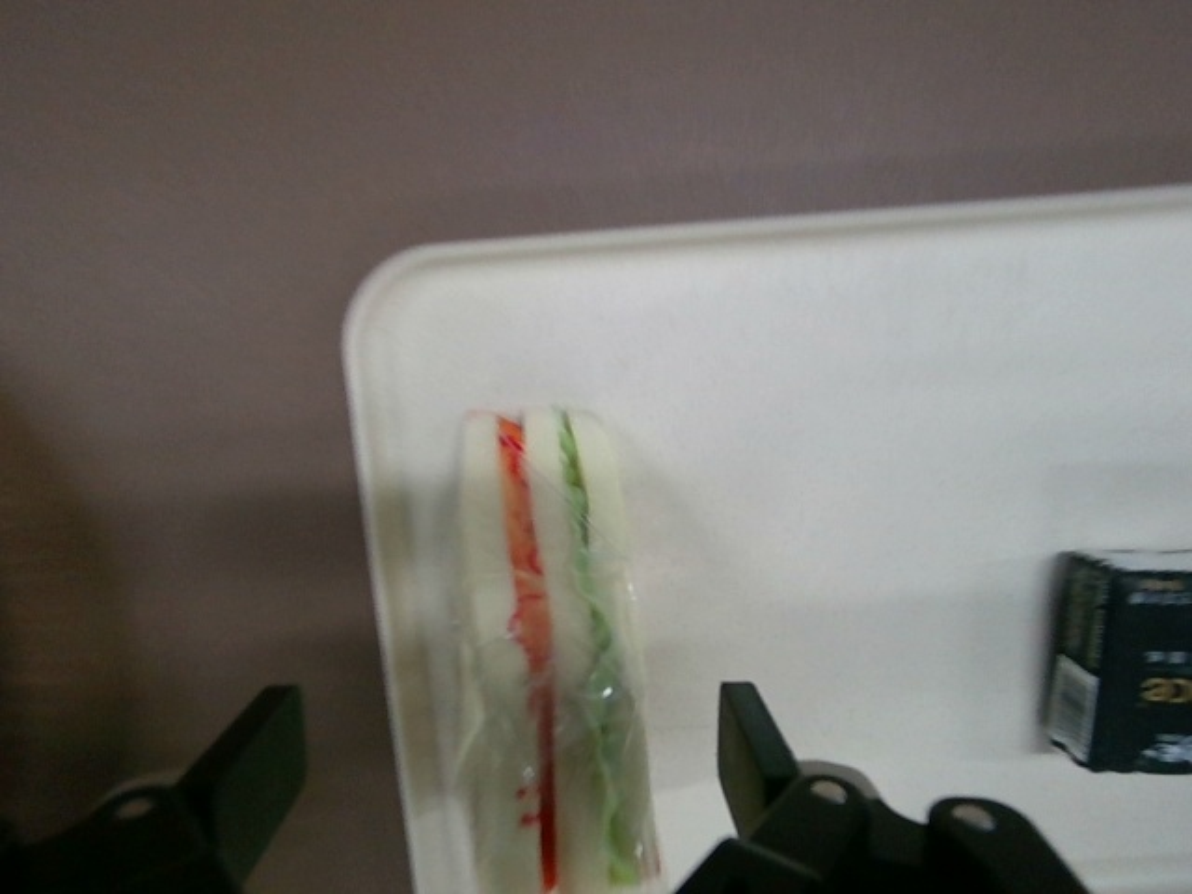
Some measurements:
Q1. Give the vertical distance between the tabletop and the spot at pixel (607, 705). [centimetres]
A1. 7.1

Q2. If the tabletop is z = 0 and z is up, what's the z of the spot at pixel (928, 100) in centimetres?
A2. 0.0

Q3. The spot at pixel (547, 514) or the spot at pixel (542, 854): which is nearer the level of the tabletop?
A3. spot at pixel (547, 514)

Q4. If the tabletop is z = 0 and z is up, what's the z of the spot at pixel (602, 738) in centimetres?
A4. 7.7

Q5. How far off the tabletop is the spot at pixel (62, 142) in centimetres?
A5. 0.0

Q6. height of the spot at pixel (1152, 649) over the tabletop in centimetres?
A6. 2.3

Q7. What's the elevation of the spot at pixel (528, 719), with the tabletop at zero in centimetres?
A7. 7.4

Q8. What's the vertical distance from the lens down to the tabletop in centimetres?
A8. 25.2

